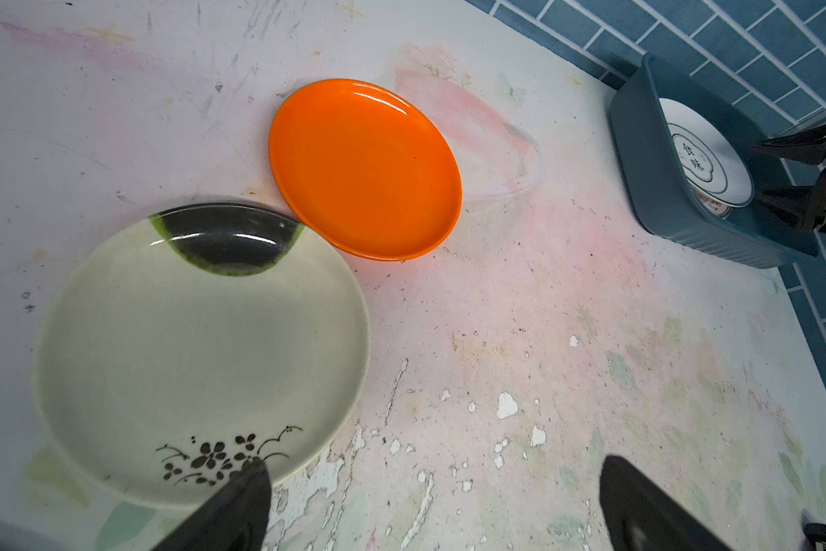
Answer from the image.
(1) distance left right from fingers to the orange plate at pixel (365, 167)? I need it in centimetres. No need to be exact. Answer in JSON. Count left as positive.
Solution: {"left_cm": 5}
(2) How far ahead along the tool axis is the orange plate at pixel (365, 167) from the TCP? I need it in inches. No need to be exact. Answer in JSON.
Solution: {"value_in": 9}
